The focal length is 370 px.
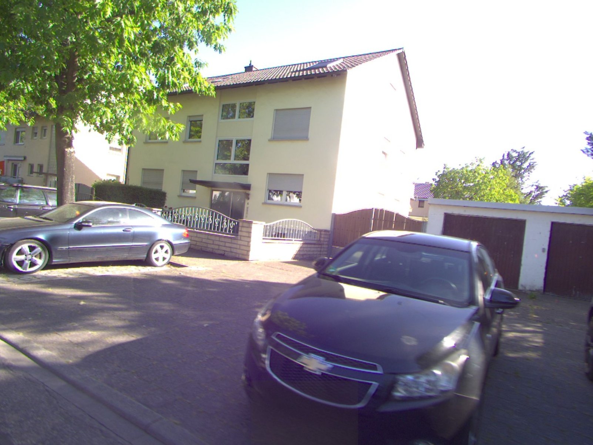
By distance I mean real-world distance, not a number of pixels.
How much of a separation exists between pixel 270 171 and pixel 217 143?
382cm

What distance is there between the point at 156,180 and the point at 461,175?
3326 centimetres

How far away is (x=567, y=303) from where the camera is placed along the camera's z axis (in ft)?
32.1

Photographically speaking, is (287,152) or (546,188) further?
(546,188)

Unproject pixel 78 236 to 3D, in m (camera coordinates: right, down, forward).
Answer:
(-4.32, 0.26, 7.41)

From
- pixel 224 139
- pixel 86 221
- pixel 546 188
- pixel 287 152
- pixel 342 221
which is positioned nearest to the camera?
pixel 86 221

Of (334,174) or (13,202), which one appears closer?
(13,202)

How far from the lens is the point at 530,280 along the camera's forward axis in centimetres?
1100

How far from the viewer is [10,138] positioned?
31214 millimetres

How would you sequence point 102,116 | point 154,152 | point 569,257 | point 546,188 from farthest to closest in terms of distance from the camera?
point 546,188
point 154,152
point 569,257
point 102,116

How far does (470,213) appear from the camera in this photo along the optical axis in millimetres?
12031

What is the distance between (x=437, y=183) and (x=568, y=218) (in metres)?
35.0

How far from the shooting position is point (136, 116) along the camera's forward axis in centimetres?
1073

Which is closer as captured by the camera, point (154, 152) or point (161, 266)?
point (161, 266)

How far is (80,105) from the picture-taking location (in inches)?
374

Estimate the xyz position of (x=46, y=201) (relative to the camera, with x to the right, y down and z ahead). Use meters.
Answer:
(-7.84, -0.61, 11.78)

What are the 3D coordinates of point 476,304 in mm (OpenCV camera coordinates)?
(1477, 645, 2933)

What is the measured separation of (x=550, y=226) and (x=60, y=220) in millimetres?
12851

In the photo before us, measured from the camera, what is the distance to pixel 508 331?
596 centimetres

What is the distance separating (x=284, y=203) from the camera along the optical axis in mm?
16279

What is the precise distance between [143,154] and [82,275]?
16.1 m

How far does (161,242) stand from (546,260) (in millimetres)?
11027

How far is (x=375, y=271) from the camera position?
446 cm
